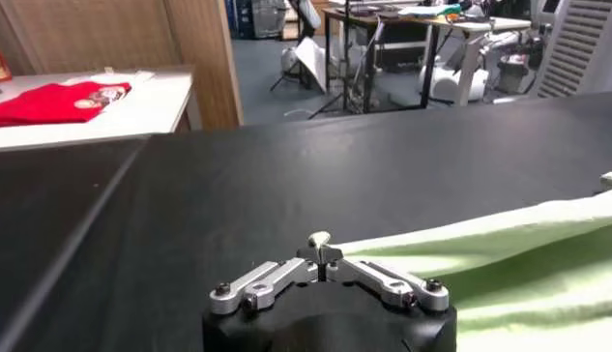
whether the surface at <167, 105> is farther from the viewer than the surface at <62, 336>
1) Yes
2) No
1
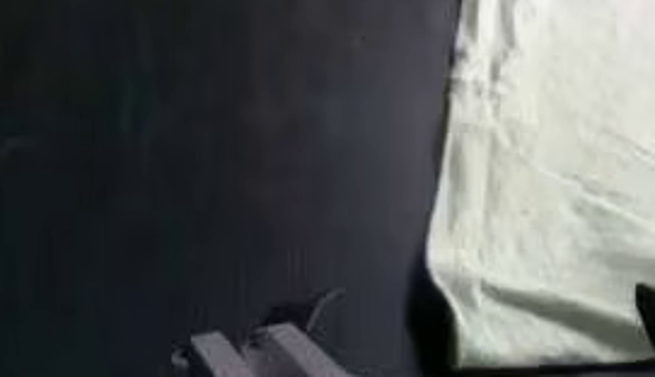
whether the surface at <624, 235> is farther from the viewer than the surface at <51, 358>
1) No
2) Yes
2
